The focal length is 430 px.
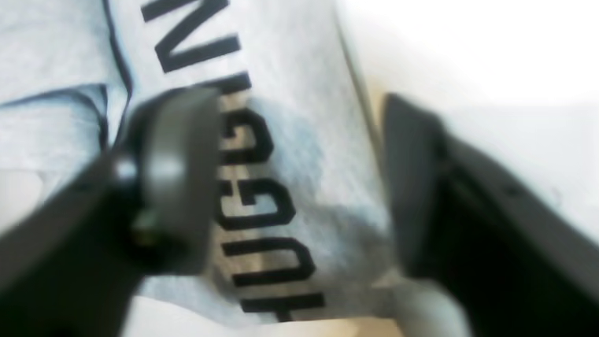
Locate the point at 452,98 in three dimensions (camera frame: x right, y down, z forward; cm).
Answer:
(5.5, -2.5, 15.6)

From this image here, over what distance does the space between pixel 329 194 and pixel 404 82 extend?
0.051 m

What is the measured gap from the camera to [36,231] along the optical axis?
0.231 feet

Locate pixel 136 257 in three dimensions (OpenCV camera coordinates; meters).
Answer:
(-0.034, 0.018, 0.090)

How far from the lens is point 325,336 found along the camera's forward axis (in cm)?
21.6

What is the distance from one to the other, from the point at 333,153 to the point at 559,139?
0.076 meters

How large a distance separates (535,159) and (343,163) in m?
0.067

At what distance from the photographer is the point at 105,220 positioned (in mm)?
79

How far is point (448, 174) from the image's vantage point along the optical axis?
84mm

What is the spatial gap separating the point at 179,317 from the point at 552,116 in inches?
8.85

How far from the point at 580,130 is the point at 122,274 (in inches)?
5.61

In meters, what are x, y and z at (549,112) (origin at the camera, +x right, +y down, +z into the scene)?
(0.083, -0.019, 0.144)

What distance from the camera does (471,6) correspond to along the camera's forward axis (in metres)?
0.144

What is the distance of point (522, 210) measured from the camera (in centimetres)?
7.2

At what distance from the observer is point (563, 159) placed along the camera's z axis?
147mm

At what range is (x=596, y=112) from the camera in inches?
5.41

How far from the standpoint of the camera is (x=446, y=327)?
18.4cm

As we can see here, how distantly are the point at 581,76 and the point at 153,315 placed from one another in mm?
256
